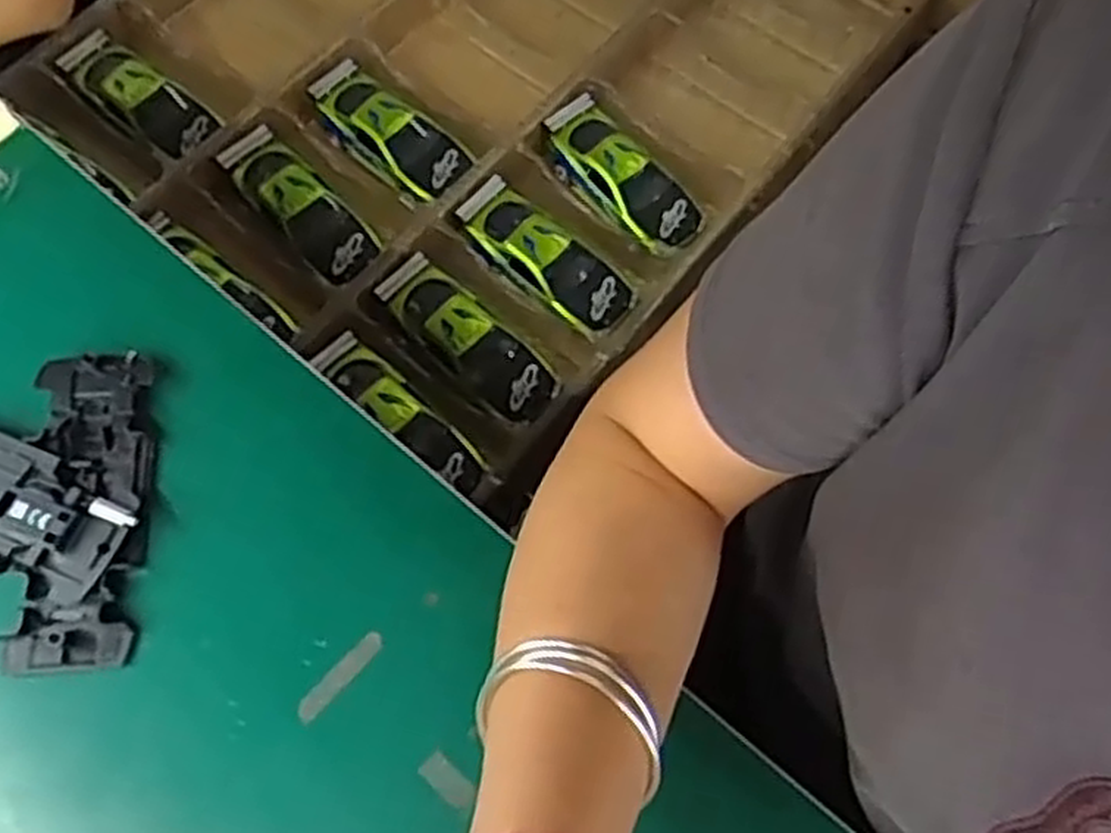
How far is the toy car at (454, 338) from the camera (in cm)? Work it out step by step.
Opposite edges: (391, 274), (543, 411)
Physical span ≈ 13.1 cm
Span in the image = √((543 - 391)² + (411 - 274)²) = 205 px
Focal length ≈ 950 px
Distance = focal length × physical span / span in the image = 950 × 13.1 / 205 = 60.7 cm
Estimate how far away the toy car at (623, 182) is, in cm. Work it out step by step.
Opposite edges: (551, 112), (683, 246)
Physical span ≈ 13.1 cm
Span in the image = √((683 - 551)² + (246 - 112)²) = 188 px
Distance = focal length × physical span / span in the image = 950 × 13.1 / 188 = 66.2 cm
